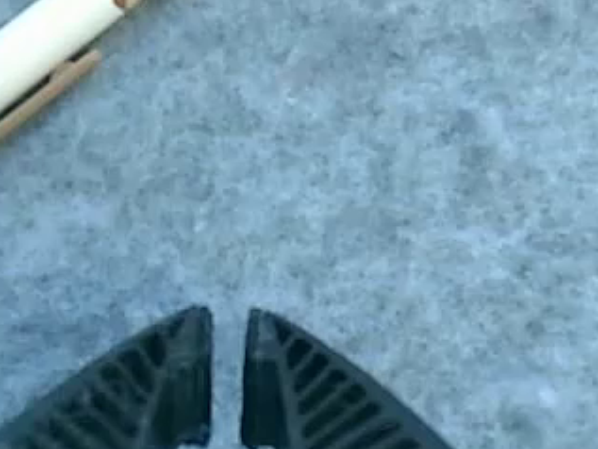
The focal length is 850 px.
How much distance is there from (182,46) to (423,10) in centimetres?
4.4

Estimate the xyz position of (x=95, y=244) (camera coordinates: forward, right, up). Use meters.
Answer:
(0.143, -0.034, -0.003)

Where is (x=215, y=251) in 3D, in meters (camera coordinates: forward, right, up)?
(0.143, -0.014, -0.005)

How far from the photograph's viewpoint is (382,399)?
10.5cm

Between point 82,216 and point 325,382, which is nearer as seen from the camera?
point 325,382

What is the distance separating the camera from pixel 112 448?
9.8 cm

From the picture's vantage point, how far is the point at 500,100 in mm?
149

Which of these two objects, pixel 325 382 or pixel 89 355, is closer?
pixel 325 382

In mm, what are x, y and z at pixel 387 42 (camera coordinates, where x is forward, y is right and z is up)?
(150, 16, 32)

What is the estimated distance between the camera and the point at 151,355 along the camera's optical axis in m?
0.116

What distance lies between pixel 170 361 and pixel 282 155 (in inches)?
1.90

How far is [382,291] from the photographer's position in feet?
0.469

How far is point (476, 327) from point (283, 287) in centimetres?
3.2

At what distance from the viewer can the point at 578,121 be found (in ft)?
0.488

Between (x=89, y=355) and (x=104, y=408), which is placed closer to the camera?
(x=104, y=408)

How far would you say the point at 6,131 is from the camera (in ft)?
0.470

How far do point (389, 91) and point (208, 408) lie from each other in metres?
0.064

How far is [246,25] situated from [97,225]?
4.4 cm

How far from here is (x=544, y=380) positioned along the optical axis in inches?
5.58

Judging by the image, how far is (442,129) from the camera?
0.148 meters
